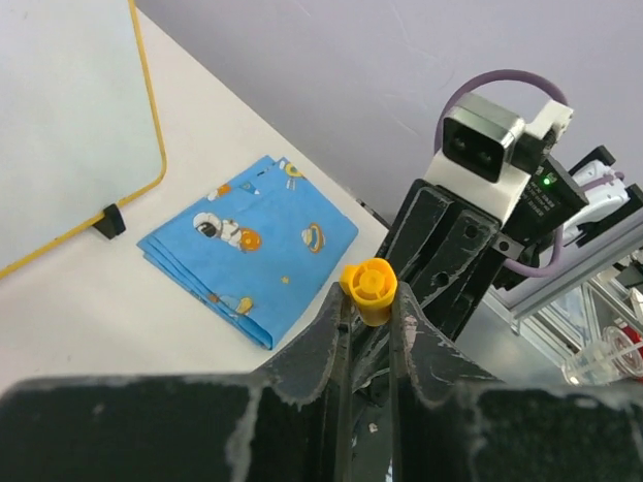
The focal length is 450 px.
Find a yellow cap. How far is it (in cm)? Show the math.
Position in the image: (368, 288)
Edge pixels: (352, 299), (398, 285)
Span in the image = √((398 - 352)² + (299 - 285)²) = 48 px
True span ≈ 1.3 cm
Depth = focal length × true span / span in the image = 450 × 1.3 / 48 = 12.2 cm
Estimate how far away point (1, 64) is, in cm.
31.7
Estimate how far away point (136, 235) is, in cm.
47.3
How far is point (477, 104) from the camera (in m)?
0.252
